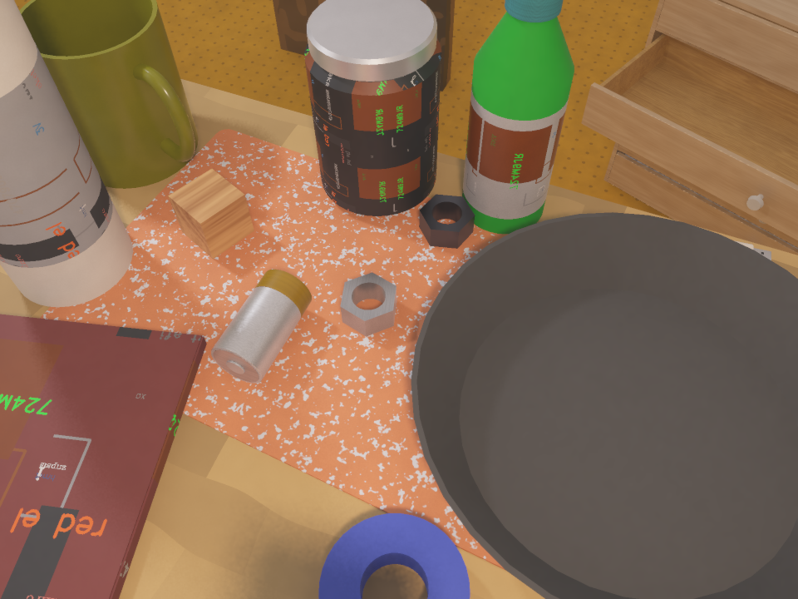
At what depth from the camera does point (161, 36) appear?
456 mm

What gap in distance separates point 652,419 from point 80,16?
459 mm

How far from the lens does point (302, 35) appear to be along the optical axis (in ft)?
6.921

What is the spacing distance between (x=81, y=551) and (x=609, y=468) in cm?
27.2

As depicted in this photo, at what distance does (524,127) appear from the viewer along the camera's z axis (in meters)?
0.400

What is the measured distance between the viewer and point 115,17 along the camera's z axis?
1.616ft

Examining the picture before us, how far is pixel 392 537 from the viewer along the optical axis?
0.338 m

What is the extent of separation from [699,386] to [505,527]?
0.142 meters

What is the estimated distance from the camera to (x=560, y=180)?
1837 millimetres

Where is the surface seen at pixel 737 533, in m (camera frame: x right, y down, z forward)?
(0.170, 0.117, 0.350)

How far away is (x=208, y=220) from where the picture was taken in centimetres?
44.0

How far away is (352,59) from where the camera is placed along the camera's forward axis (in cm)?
38.5

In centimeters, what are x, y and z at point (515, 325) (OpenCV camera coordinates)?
(7.1, 1.6, 42.6)

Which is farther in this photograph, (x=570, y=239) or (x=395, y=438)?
(x=570, y=239)

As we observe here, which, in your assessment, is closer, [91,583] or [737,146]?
[91,583]

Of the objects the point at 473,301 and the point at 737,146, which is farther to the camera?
the point at 737,146
